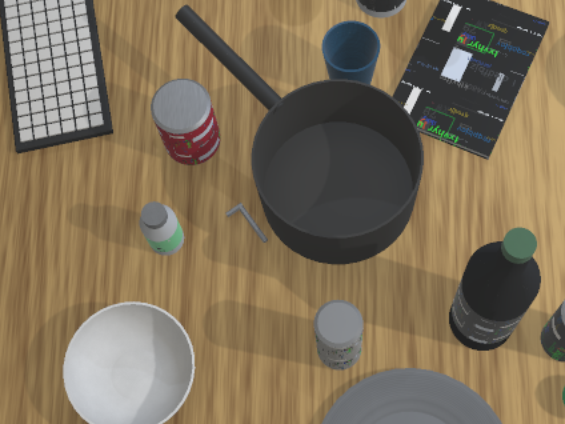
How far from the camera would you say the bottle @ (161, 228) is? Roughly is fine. About 1.2 m.
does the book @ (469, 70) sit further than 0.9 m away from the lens Yes.
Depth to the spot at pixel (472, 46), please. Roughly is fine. About 1.4 m.
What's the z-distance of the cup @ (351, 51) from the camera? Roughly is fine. About 1.3 m.
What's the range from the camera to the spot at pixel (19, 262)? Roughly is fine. About 1.3 m.
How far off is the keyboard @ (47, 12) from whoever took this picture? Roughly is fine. About 1.4 m.
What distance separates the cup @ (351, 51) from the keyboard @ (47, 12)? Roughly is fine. About 0.4 m.
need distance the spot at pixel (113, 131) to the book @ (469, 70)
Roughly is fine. About 0.5 m.
